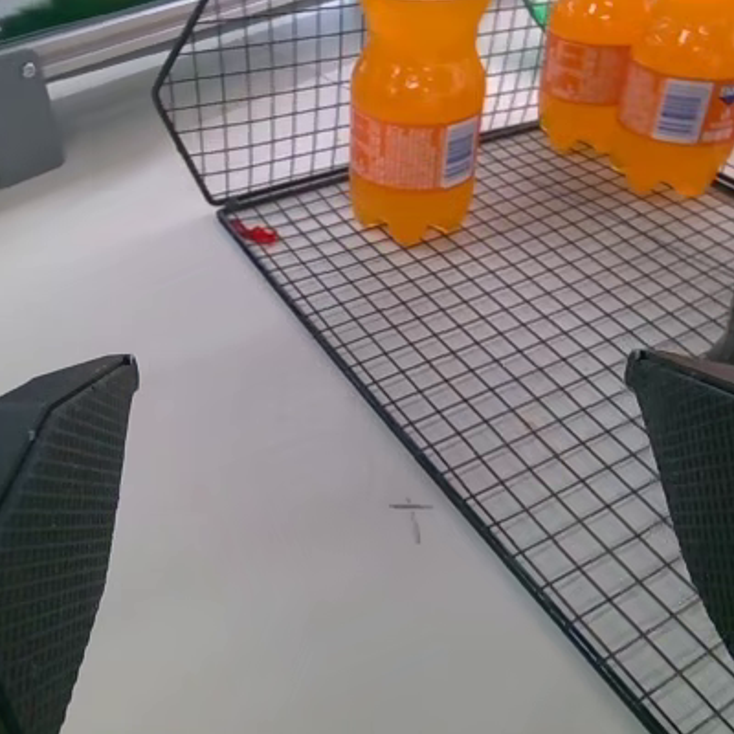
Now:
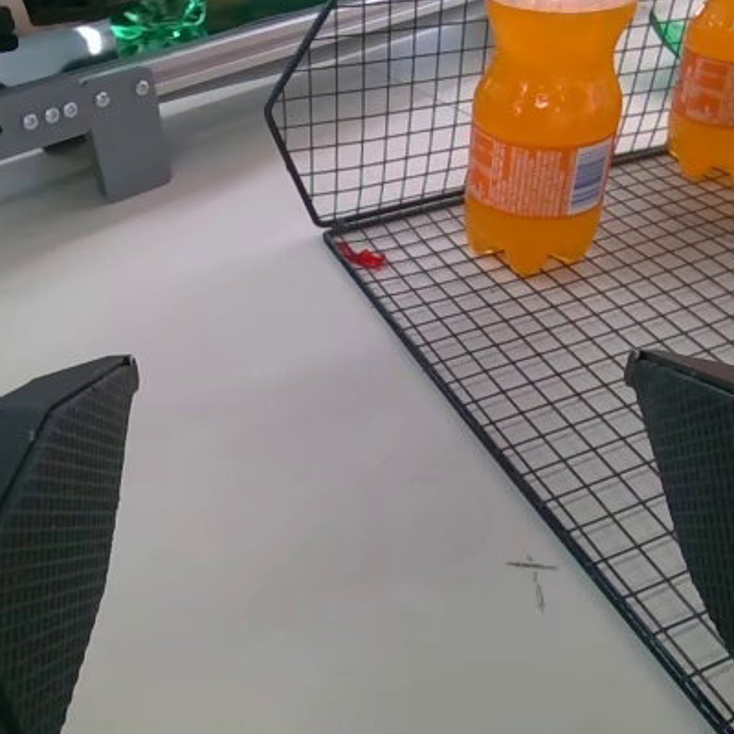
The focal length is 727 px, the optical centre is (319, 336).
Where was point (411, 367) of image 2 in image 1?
[303, 337]
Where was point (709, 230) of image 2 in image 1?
[573, 199]
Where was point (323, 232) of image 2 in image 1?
[217, 210]
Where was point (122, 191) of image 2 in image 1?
[14, 176]
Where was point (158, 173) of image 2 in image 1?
[50, 156]
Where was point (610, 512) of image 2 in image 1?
[479, 456]
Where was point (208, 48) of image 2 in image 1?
[95, 30]
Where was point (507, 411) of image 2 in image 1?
[389, 371]
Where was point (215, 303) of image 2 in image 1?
[112, 283]
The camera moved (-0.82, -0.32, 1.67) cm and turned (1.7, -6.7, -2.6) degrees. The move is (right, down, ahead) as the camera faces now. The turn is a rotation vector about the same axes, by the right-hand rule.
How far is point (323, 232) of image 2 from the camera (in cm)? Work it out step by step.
Match in image 1: (217, 210)
Lens distortion: small
Without the rotation = (217, 210) rotated by (-1.7, 6.7, 2.6) degrees = (308, 231)
Disparity in x = 308 - 323 = -15 px
Pixels from centre = 308 - 319 = -11 px
Depth = (focal length · move right - pixels from centre · move ahead) / disparity = (727 · (-0.82) - (-11) · 1.67) / (-15) = (-596.14 - (-18.37)) / (-15) = -577.77 / (-15) = 38.5 cm
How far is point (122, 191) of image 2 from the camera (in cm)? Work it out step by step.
Match in image 1: (14, 176)
Lens distortion: small
Without the rotation = (14, 176) rotated by (-1.7, 6.7, 2.6) degrees = (118, 193)
Disparity in x = 118 - 122 = -4 px, too small to triangulate
Estimated depth ≈ 42.1 cm
